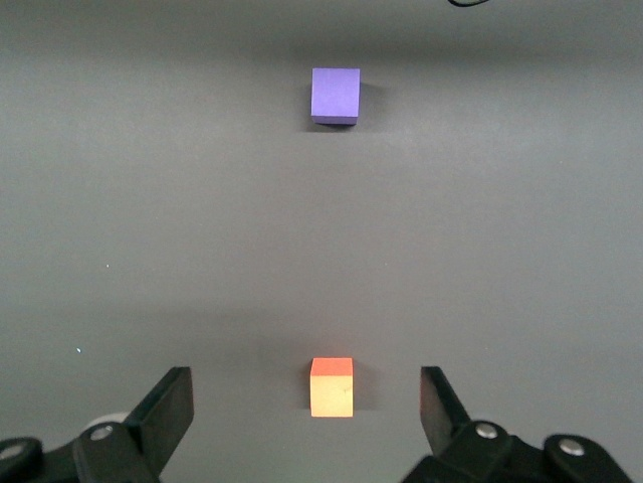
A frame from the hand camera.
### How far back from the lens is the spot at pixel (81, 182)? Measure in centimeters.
Approximately 59.0 centimeters.

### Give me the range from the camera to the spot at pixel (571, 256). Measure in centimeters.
Its depth is about 56.9 centimeters.

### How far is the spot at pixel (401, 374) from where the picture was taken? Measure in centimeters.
I'd say 60.4 centimeters.

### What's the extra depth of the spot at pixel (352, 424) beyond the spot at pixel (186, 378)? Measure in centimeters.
It's 47.1 centimeters deeper.

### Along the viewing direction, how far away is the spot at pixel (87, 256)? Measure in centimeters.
The camera is 60.4 centimeters from the spot at pixel (87, 256).

